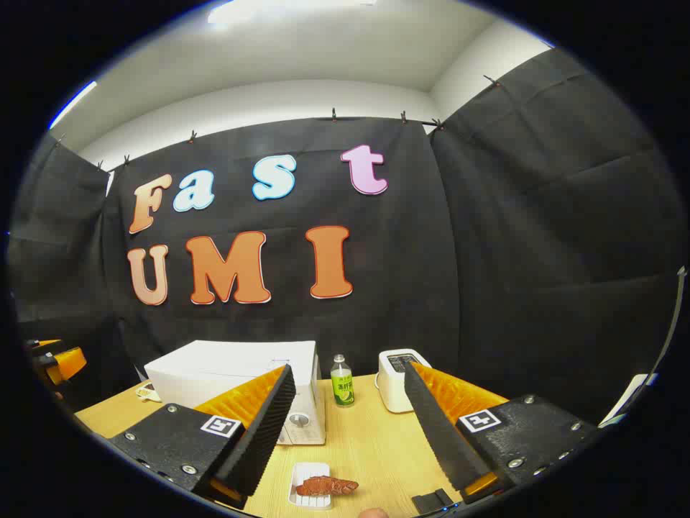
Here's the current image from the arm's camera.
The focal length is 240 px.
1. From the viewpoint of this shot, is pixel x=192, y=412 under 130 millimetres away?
yes
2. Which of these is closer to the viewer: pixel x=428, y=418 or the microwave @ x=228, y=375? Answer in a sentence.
Looking at pixel x=428, y=418 and the microwave @ x=228, y=375, what sits nearer the lens is pixel x=428, y=418.
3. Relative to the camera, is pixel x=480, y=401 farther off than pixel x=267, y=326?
no
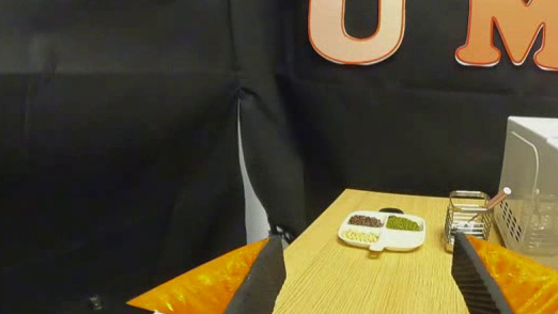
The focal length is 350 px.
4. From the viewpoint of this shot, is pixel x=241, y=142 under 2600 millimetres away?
yes
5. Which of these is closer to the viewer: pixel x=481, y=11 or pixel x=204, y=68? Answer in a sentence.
Looking at pixel x=481, y=11 and pixel x=204, y=68, what sits nearer the lens is pixel x=481, y=11.
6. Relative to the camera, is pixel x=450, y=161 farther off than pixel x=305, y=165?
no
